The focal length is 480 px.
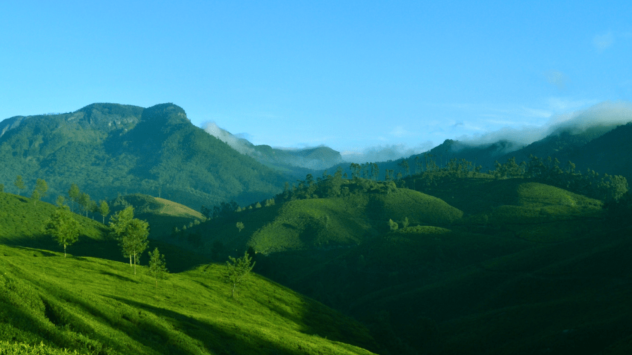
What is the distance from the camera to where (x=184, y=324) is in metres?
66.9

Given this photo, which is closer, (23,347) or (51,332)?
(23,347)

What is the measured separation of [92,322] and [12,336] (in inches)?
519

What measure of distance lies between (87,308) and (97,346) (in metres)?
14.7

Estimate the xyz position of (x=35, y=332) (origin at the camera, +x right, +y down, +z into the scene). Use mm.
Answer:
(-23834, 13160, 39218)

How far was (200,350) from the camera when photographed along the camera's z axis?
5830cm

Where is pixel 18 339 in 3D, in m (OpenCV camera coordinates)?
(-23.06, 12.51, 35.65)

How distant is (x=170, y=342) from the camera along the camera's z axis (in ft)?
183

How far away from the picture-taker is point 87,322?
1856 inches

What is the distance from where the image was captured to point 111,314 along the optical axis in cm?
5533

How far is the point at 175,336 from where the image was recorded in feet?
191

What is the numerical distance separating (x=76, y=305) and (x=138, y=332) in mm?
7719

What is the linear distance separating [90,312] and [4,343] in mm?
35960

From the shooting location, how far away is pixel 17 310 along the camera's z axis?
41.2 m

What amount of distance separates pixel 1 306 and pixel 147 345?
52.4 ft

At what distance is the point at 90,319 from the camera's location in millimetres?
49587

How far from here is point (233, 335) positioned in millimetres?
71297

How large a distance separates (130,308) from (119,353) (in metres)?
21.6

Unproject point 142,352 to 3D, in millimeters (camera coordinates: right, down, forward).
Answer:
(-17396, 17353, 47099)
